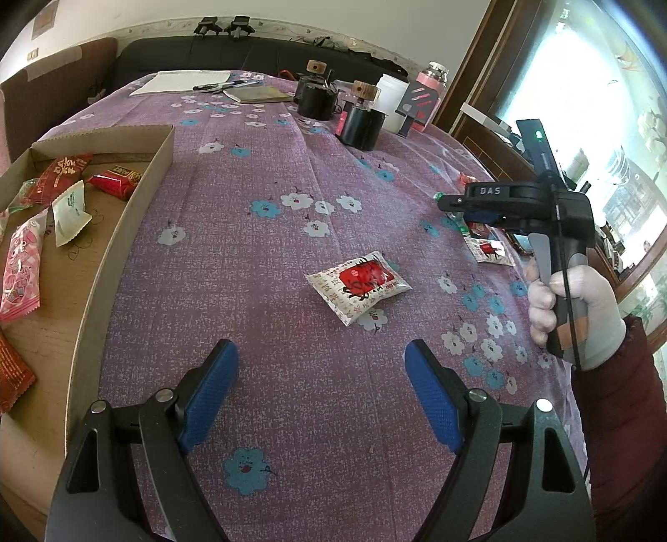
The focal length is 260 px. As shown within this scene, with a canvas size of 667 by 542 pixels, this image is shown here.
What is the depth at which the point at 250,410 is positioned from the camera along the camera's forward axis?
0.105 m

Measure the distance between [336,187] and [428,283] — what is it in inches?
4.83

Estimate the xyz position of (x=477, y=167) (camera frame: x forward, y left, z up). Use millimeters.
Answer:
(466, -354, 239)

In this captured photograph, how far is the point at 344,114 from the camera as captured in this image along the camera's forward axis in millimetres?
292

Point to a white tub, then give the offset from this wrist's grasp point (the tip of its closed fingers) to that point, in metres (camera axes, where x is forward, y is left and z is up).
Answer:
(392,104), offset (0.247, -0.128, 0.339)

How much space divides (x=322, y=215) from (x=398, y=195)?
0.371 feet

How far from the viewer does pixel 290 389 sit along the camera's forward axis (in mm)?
117

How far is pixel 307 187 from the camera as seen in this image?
0.732 feet

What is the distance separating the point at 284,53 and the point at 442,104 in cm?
103.7

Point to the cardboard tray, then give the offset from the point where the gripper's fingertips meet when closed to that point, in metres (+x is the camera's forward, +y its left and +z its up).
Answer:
(154, 166), offset (0.010, 0.116, 0.109)

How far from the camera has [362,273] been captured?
6.24 inches

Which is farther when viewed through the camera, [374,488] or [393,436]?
[393,436]

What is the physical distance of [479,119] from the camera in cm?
95.7

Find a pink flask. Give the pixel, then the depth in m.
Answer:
(432, 79), 0.410 m

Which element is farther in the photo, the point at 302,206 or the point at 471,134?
the point at 471,134

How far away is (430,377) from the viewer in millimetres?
85

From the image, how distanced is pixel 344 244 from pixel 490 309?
0.150m

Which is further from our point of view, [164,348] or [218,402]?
[164,348]

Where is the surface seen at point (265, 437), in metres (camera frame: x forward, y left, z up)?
(0.098, 0.025, -0.075)

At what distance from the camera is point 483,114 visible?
92.7 cm
